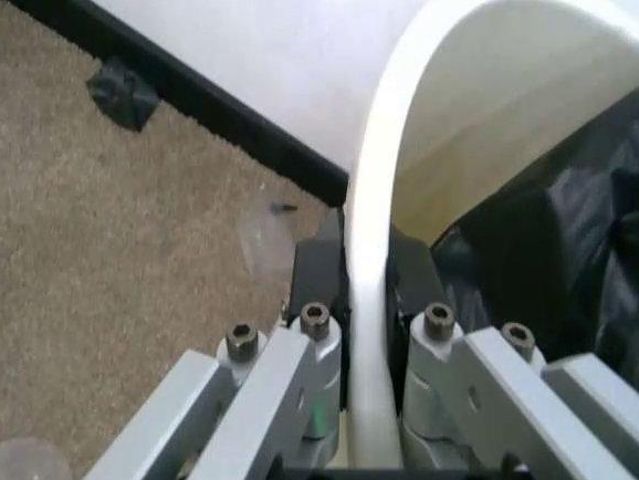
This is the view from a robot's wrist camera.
At what distance from the camera does point (94, 317) appear?
0.311 meters
Guess how far point (148, 133) is from the lens.
0.389 meters
Okay, point (279, 121) versus point (103, 260): which one's closer to the camera?
point (103, 260)
Depth of point (58, 356) from the viewer?
0.289 meters
How far off is point (585, 96) from whoever took this picture?
0.176 meters
How long would a straight line from point (596, 48) to point (58, 356) be?
0.386 meters
Please compute the straight-line distance between point (103, 260) and point (94, 317).
0.041 meters
For this image, determine the depth of point (596, 48).
0.160 meters
